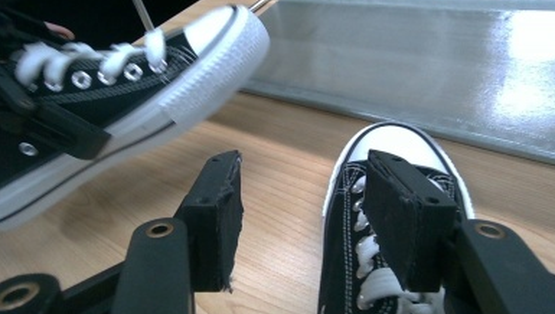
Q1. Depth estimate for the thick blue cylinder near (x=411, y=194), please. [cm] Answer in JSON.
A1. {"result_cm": null}

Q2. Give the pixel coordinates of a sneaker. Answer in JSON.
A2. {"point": [117, 92]}

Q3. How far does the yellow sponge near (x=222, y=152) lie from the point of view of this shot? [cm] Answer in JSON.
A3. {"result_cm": null}

